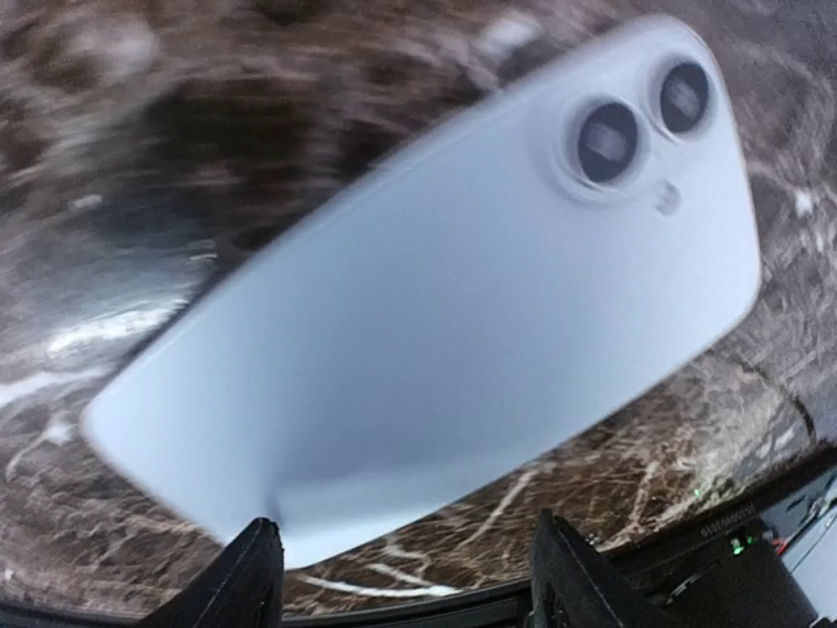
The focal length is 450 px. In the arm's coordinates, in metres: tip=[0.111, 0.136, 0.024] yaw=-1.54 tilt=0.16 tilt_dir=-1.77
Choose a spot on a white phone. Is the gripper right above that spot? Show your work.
White phone: at (532, 262)
Spot straight below the gripper: (403, 515)
Gap right in the picture ≈ 0.024 m
Gap up in the picture ≈ 0.062 m
Picture right, in the arm's axes = (cos(yaw), sin(yaw)) = (cos(-1.54), sin(-1.54)) = (0.031, -1.000)
Picture up, in the arm's axes = (-sin(yaw), cos(yaw)) = (1.000, 0.031)
Move = gap right × picture right + gap up × picture up = 0.024 × (0.031, -1.000) + 0.062 × (1.000, 0.031) = (0.063, -0.022) m
New position = tip + move = (0.111, 0.136) + (0.063, -0.022) = (0.174, 0.114) m
Distance to move = √(0.063² + (-0.022)²) = 0.067 m
Lined up (within 0.02 m)? 0.067 ≥ 0.02, so no
